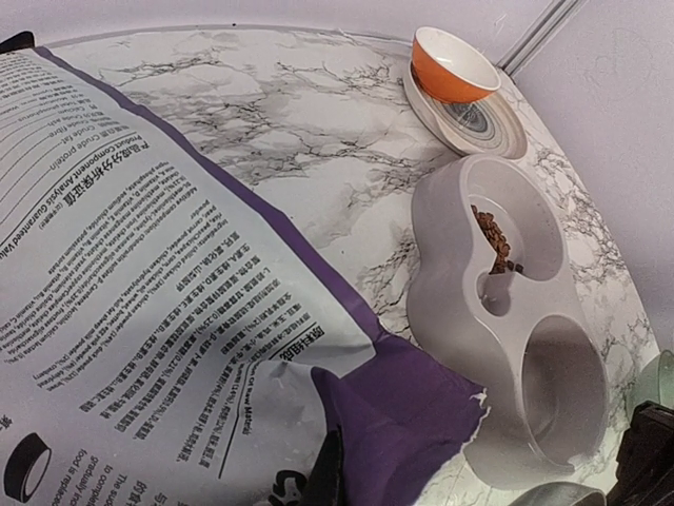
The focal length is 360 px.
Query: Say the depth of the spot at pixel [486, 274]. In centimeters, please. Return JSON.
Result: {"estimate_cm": 24.1}
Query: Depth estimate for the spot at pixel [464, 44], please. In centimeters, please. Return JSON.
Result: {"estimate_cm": 38.3}
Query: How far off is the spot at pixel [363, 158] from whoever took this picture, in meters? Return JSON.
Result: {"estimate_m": 0.311}
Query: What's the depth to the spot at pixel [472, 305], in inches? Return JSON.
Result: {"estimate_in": 8.6}
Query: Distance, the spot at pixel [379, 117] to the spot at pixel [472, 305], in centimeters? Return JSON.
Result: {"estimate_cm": 22.3}
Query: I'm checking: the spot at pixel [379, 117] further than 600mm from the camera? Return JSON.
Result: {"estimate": false}
